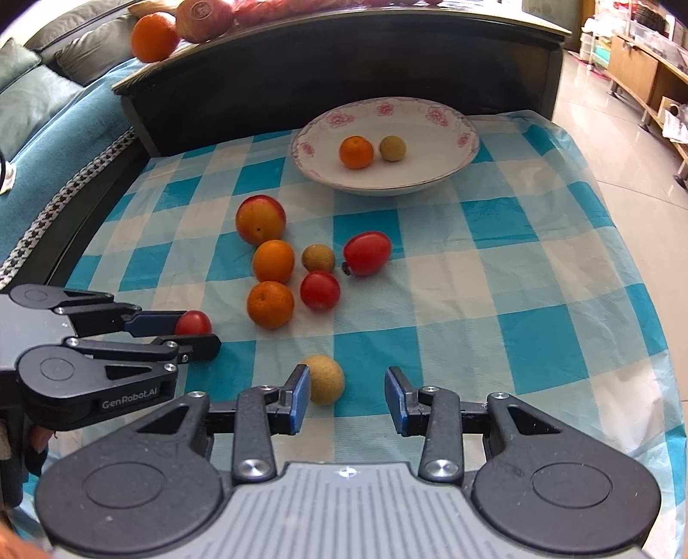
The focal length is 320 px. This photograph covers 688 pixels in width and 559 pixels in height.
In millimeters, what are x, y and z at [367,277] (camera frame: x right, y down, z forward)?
(13, -16, 235)

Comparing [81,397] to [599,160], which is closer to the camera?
[81,397]

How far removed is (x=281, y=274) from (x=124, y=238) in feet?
0.771

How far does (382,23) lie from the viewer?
0.251 metres

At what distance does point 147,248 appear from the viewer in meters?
0.292

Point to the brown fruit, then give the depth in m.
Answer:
[324,378], 0.176 m

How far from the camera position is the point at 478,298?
0.210 metres

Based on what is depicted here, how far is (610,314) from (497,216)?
124 millimetres

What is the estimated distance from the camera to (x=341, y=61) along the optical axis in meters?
0.299

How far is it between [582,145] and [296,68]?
3.118 feet

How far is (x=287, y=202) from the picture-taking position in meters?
0.295

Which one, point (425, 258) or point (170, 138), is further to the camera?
point (170, 138)

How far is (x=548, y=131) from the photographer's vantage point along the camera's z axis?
0.919 ft

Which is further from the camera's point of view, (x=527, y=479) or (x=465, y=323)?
(x=465, y=323)

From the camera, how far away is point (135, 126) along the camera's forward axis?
0.403 meters

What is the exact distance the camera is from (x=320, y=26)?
0.853ft

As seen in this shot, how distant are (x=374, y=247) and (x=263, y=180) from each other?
0.177m

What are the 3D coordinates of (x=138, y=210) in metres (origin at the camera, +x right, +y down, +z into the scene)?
(-0.267, -0.112, 0.333)
